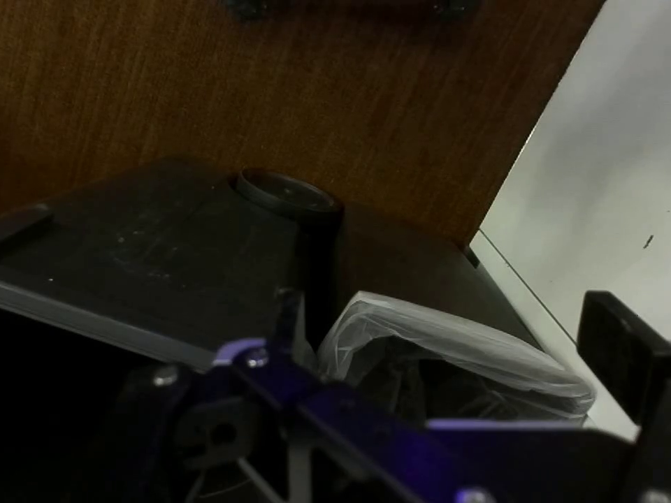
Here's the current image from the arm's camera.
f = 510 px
How far does the camera sit from pixel <307, 433>? Tell me briefly.
Close to 91 millimetres.
Depth to pixel <378, 110>, please. Tell me briefly.
Looks like 1209 millimetres.
depth check: pixel <179, 84> vs pixel <62, 223>, which is farther
Answer in a sentence.
Pixel <179, 84> is deeper.
Please report the distance between the lens and pixel <98, 45>. Tell me briefly.
1173 millimetres.
Determine whether pixel <193, 184> is located at a distance greater than 1300 millimetres from the camera. Write 1 for yes and 0 for no.
0
